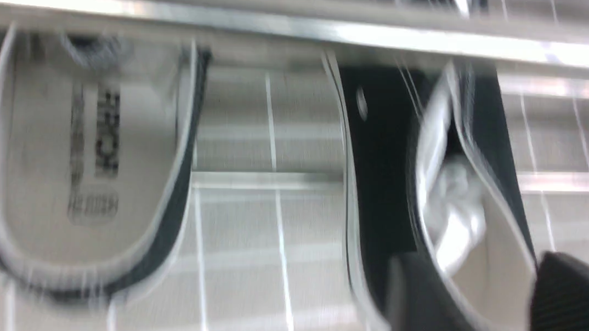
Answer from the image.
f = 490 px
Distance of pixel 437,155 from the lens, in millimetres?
205 mm
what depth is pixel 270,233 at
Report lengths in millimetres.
294 mm
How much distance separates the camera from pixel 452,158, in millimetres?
208 mm
